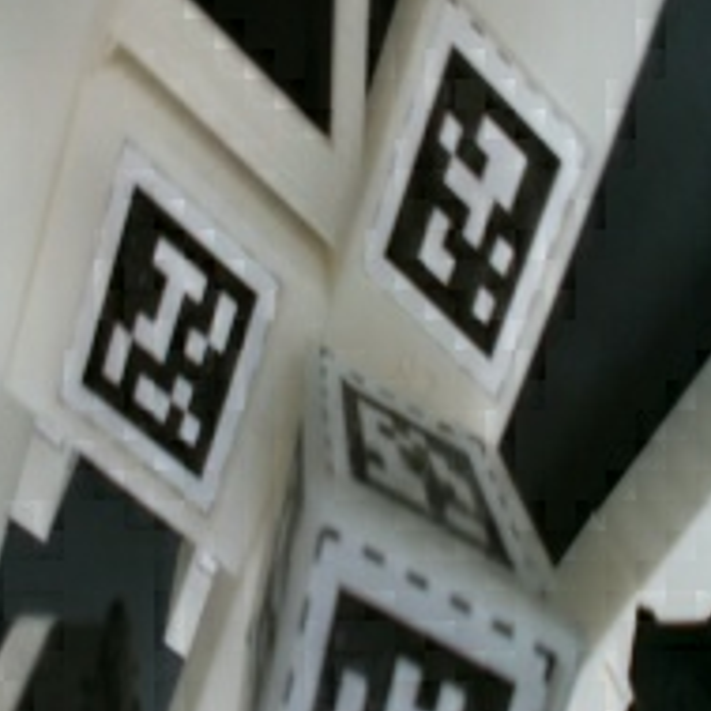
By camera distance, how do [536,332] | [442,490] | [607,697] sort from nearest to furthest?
[442,490]
[536,332]
[607,697]

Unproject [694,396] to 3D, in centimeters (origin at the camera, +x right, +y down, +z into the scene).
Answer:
(11.5, 0.8, 20.6)

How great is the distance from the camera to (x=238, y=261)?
0.092 metres

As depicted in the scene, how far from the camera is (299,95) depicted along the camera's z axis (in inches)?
7.08

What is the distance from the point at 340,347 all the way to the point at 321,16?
9.9 centimetres

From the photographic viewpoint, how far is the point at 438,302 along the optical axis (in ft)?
0.313

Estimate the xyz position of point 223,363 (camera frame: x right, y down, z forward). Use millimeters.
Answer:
(-21, 1, 95)

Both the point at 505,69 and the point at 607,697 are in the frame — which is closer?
the point at 505,69

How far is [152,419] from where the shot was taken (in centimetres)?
9.5

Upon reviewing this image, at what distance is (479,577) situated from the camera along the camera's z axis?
0.064 metres

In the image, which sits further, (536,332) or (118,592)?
(118,592)

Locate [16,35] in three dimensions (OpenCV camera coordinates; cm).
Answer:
(-4.8, -2.5, 8.3)

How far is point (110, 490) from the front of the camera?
20.0cm

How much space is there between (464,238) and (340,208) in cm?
2.1

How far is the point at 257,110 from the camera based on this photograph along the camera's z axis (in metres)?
0.096

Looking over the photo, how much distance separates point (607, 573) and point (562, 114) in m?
0.135

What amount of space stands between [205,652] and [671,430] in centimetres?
16.8

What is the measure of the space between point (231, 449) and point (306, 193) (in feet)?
0.089

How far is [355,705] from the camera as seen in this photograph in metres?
0.064

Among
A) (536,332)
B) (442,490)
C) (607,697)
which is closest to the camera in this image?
(442,490)

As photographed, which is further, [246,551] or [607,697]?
[607,697]

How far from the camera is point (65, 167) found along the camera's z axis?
0.087 m

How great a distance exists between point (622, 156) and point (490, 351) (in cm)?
11.9
